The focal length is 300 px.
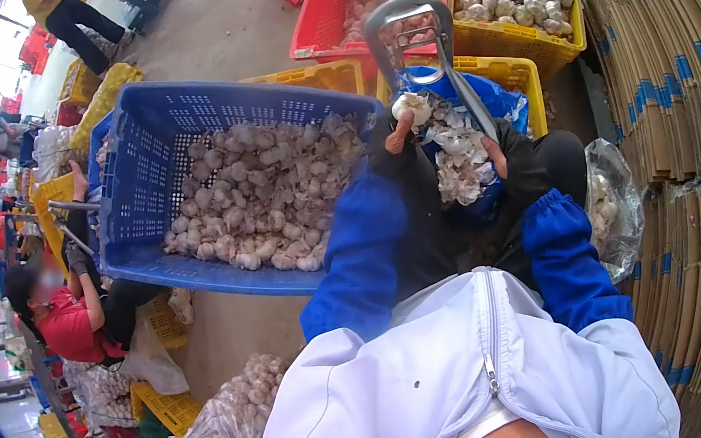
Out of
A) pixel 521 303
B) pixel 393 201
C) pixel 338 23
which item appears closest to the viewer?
pixel 521 303

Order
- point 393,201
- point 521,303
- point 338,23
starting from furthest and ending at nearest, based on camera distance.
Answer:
point 338,23 → point 393,201 → point 521,303

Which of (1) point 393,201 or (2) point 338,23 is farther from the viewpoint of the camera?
(2) point 338,23

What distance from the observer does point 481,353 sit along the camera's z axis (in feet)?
0.736

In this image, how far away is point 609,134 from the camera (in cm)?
58.0

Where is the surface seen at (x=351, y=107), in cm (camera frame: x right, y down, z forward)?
(-0.1, -22.9, 58.0)

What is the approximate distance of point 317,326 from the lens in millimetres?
356

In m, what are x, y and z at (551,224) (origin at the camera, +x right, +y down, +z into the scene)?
(0.260, 0.013, 0.323)

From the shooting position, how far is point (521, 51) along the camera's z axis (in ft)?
2.059

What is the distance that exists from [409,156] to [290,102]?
1.016 ft

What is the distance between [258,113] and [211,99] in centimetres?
12.9

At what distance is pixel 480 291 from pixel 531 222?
0.147 meters

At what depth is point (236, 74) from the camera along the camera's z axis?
3.731ft

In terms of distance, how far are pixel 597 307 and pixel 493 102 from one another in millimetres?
409

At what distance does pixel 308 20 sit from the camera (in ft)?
2.390

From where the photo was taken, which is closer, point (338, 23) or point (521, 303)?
point (521, 303)

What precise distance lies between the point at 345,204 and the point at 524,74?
0.544 meters

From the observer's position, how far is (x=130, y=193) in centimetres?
50.9

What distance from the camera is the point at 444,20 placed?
0.344m

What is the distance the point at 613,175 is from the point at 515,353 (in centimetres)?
50.1

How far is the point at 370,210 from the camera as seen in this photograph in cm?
39.3

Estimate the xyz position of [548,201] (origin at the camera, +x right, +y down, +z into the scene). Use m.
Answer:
(0.261, -0.018, 0.328)
